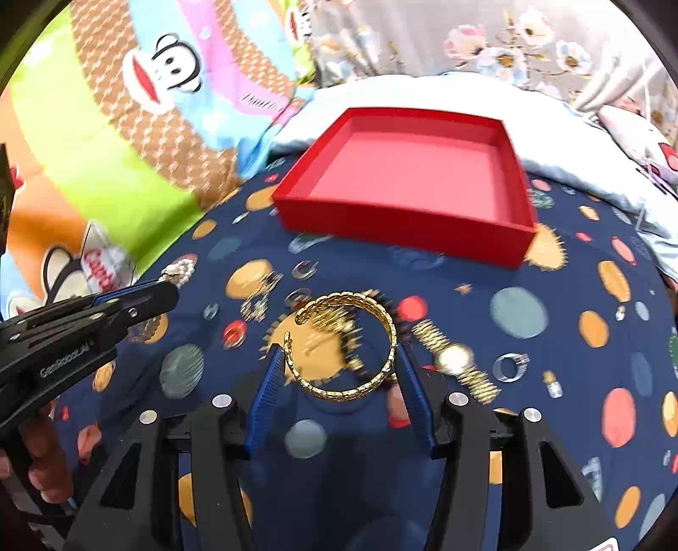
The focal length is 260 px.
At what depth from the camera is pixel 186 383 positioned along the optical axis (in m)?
0.170

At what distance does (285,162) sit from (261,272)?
0.950ft

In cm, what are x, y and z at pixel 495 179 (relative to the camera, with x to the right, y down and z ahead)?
(19.3, -13.3, 26.8)

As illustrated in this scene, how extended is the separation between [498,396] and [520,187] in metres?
0.198

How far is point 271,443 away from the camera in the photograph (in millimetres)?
137

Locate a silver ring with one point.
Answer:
(511, 367)

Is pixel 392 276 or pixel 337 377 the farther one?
pixel 392 276

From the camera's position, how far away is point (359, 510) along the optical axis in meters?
0.105

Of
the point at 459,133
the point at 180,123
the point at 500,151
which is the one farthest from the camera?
the point at 180,123

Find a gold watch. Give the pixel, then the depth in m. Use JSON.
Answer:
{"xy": [456, 360], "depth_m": 0.152}

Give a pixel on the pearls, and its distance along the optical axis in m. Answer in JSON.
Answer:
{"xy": [180, 269], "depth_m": 0.152}

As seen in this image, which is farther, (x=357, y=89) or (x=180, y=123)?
(x=357, y=89)

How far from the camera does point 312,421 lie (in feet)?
0.479

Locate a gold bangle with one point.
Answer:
(345, 396)

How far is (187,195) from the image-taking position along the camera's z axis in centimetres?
32.9

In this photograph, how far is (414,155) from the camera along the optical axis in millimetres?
319

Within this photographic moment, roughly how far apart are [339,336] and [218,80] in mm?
642

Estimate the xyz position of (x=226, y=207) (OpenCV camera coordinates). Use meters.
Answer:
(-0.170, -0.116, 0.353)

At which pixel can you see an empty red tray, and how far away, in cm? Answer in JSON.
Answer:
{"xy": [398, 231], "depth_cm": 21.6}

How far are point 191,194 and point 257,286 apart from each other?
23.1 cm

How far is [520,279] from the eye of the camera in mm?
187

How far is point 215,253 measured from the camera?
0.274 m

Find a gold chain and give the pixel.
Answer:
(255, 309)
